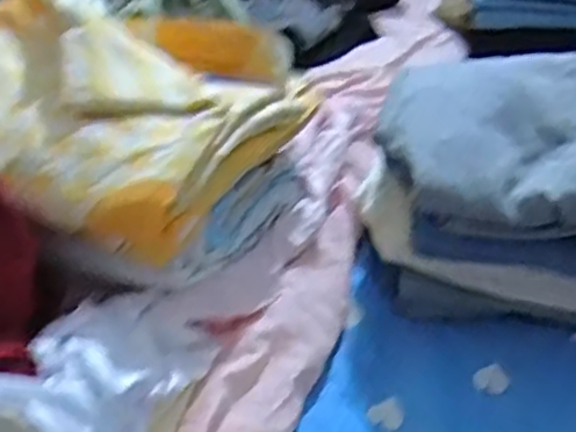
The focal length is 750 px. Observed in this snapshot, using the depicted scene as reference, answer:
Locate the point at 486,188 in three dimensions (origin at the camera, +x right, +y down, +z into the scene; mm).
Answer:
(156, -22, 581)

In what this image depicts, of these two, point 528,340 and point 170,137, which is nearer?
point 170,137

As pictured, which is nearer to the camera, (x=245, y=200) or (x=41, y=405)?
(x=41, y=405)

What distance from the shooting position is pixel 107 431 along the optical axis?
501 mm

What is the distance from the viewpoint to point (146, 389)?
1.783 feet

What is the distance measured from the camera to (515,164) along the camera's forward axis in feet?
1.944

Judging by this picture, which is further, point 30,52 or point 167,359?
point 30,52

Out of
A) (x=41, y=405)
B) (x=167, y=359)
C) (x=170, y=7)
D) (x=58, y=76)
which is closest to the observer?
(x=41, y=405)

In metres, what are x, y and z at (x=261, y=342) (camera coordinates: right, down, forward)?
(-0.021, 0.104, 0.619)

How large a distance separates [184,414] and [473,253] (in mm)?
268

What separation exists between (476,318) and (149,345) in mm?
301

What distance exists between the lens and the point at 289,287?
2.204ft

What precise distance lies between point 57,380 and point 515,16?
0.781 m

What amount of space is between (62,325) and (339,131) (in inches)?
14.43

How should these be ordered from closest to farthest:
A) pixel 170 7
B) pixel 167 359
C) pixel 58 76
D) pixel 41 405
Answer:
pixel 41 405 → pixel 167 359 → pixel 58 76 → pixel 170 7

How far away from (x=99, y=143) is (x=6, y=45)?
187 millimetres

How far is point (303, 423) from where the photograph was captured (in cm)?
60.5

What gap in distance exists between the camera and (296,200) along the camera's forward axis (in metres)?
0.744

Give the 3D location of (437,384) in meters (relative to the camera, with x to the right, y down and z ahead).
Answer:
(0.131, 0.148, 0.644)

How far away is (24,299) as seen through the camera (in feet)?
1.942

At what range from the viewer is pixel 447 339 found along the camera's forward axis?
2.240 ft

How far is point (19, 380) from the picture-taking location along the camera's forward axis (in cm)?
49.9

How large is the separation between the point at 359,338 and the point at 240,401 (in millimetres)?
130
